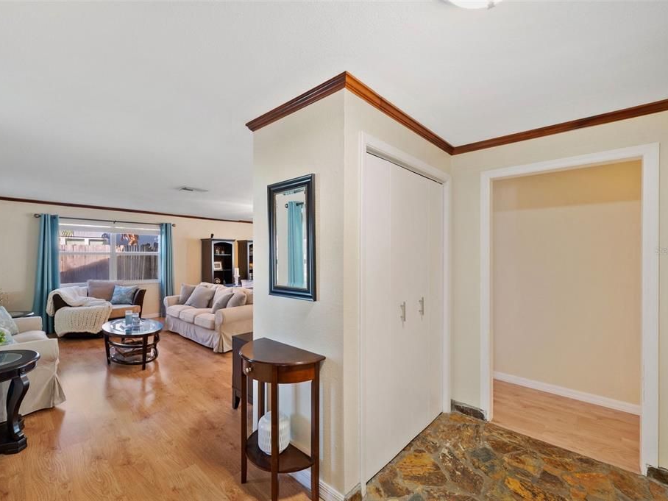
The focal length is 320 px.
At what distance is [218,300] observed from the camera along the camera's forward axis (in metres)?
4.99

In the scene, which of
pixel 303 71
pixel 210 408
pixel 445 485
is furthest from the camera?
pixel 210 408

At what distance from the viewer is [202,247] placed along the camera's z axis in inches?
311

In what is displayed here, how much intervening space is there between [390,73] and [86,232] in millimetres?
7139

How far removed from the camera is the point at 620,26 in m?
1.42

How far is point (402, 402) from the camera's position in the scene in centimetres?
231

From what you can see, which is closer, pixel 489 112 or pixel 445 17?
pixel 445 17

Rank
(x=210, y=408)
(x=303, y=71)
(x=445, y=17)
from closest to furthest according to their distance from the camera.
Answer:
1. (x=445, y=17)
2. (x=303, y=71)
3. (x=210, y=408)

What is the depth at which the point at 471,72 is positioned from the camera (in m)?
1.74

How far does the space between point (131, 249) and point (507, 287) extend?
723 centimetres

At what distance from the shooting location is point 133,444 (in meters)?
2.34

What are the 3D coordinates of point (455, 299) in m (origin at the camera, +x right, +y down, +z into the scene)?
(1.09, 0.45, 2.97)

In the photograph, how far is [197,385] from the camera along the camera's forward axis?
3.46 metres

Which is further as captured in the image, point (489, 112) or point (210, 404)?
point (210, 404)

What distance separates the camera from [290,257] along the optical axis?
2.04 meters

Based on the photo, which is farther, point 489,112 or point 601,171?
point 601,171

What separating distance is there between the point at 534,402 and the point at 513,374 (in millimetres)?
496

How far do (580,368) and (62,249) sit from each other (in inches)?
328

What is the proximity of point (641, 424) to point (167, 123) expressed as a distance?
12.8 feet

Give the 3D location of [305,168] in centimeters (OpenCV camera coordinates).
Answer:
(-18, -50, 196)

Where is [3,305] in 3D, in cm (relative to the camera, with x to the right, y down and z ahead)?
(-563, 94, 521)

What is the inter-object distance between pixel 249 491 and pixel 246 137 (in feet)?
8.24

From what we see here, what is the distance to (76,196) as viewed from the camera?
5083 mm
